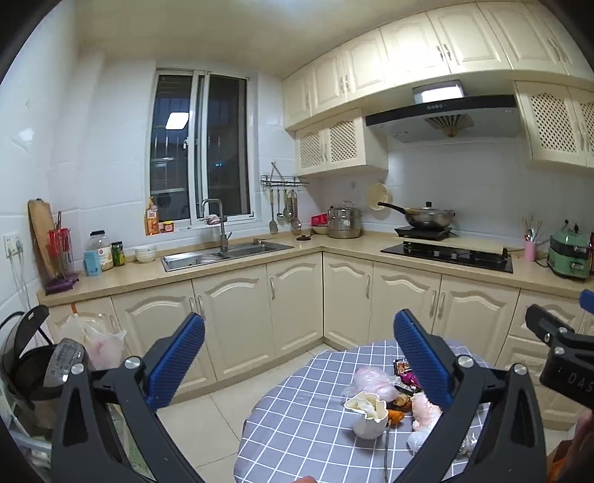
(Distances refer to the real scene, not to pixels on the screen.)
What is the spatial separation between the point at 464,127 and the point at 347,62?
2.947 ft

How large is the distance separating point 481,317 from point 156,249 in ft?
6.09

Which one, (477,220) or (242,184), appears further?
(242,184)

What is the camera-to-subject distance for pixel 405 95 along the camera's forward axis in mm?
1064

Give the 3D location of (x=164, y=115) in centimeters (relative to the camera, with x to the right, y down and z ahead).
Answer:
(-104.2, -102.3, 132.2)

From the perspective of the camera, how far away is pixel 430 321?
0.97 meters

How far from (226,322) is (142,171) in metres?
1.17

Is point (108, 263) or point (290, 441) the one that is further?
point (108, 263)

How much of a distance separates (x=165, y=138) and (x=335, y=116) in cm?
131.6

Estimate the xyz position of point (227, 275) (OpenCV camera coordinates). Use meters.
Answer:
(-0.371, 0.147, 1.148)

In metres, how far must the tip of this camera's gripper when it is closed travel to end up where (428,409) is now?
0.34

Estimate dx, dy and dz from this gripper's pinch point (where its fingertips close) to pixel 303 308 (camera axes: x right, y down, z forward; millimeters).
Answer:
(28, 372, 1356)

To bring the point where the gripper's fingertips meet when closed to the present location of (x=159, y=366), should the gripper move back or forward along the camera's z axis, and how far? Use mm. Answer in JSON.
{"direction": "back", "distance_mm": 65}

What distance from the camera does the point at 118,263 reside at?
1146 millimetres

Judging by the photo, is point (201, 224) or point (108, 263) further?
point (201, 224)

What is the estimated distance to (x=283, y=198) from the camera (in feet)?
6.53

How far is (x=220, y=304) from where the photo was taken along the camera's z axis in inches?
44.57

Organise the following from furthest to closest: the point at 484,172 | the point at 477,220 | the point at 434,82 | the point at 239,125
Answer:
the point at 239,125, the point at 477,220, the point at 484,172, the point at 434,82

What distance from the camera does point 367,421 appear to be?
9.52 inches

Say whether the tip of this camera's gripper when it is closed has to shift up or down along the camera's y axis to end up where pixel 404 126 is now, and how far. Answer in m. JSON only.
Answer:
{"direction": "up", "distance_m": 0.761}

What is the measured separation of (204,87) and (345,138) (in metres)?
1.25

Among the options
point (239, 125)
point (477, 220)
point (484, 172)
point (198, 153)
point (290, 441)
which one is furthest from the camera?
point (239, 125)

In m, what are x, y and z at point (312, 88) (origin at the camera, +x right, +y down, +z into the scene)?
(0.109, -1.264, 1.499)

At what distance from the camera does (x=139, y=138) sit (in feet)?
3.89

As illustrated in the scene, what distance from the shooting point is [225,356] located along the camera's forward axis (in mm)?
1178

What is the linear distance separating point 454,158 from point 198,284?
5.609ft

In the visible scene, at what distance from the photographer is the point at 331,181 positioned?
2.11m
